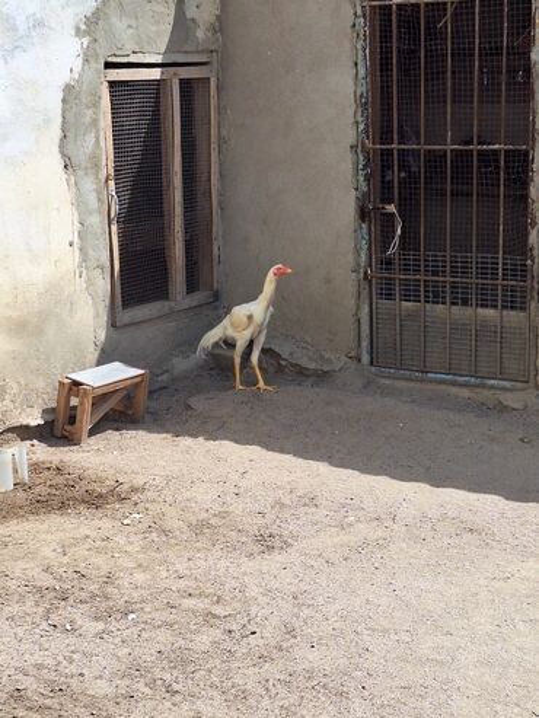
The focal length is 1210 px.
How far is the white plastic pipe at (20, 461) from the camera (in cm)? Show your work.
Endpoints: (20, 443), (22, 483)
Real size ≈ 23.5 cm
Size in the image = √((22 − 20)² + (483 − 443)²) = 40 px
Depth = focal length × real size / size in the image = 1210 × 23.5 / 40 = 710.9 cm
